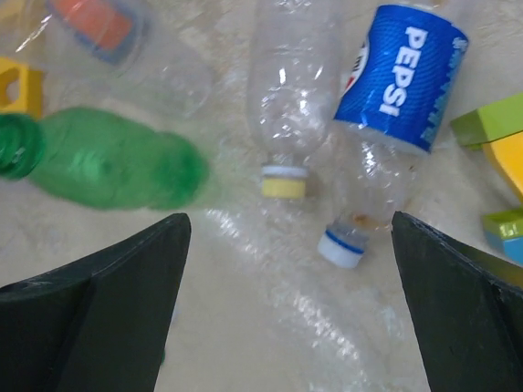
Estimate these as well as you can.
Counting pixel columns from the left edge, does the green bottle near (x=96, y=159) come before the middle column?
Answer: yes
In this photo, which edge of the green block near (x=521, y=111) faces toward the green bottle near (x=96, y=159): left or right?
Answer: left
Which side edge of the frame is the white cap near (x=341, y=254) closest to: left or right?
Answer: right
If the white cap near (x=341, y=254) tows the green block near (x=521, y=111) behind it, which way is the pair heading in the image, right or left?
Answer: left
